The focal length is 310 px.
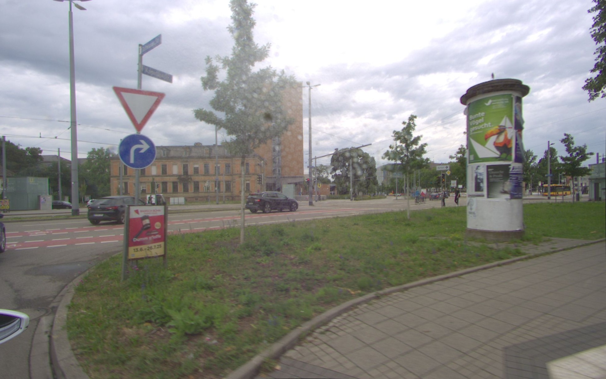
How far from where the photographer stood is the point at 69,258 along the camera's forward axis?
24.4 feet

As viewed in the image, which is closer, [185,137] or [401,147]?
[185,137]

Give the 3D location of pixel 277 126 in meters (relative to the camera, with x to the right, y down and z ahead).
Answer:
(-0.70, -1.80, 8.42)

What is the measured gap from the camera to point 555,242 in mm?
7908

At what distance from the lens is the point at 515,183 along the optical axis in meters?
8.14

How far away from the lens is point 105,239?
1050 centimetres

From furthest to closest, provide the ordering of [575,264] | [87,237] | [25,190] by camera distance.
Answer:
1. [25,190]
2. [87,237]
3. [575,264]

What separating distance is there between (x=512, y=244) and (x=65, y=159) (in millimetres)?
90687

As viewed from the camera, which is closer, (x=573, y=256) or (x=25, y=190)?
(x=573, y=256)

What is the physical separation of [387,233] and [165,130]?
7934mm

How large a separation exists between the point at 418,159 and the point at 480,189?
281 inches

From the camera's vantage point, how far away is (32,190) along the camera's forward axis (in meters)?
39.2

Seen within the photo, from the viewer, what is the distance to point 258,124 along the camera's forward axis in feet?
23.9

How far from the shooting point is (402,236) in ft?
31.6

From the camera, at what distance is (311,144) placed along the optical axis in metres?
36.6

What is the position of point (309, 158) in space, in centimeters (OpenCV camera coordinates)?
(76, -415, 3648)

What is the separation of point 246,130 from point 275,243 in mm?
2930

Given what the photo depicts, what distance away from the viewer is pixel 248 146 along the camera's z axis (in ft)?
28.2

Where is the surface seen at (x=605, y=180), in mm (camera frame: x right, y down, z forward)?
(34329, -1595, 35215)

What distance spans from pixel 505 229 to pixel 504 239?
0.80 feet

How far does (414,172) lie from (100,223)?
1647 cm

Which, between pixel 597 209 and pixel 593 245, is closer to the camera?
pixel 593 245

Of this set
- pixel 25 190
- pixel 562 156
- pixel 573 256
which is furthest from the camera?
pixel 25 190
